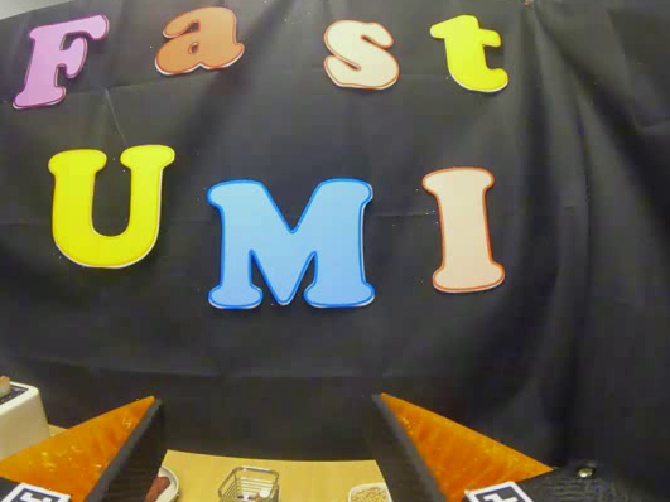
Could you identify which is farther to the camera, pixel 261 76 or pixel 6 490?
pixel 261 76

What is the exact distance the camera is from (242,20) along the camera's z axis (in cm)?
83.5

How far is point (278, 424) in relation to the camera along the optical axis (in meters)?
0.770

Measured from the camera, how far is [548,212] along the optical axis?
80.2 centimetres

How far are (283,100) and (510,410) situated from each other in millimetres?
905

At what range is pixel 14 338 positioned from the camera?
0.743m

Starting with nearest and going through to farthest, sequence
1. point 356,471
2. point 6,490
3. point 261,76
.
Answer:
point 6,490
point 356,471
point 261,76

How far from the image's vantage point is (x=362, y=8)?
0.851 metres

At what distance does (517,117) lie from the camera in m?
0.828

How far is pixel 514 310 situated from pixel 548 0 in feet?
2.887

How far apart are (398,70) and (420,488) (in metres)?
0.924

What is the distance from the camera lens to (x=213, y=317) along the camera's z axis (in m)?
0.777

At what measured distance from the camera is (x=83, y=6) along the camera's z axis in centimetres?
82.0

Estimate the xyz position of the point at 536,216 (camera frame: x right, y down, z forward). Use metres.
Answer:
(0.433, -0.080, 0.804)

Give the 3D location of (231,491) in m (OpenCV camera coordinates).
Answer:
(-0.131, 0.401, 0.490)

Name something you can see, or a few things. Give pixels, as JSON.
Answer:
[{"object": "round plate", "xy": [159, 492]}, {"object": "small clear glass cup", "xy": [249, 500]}]

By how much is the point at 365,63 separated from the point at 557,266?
2.125 ft
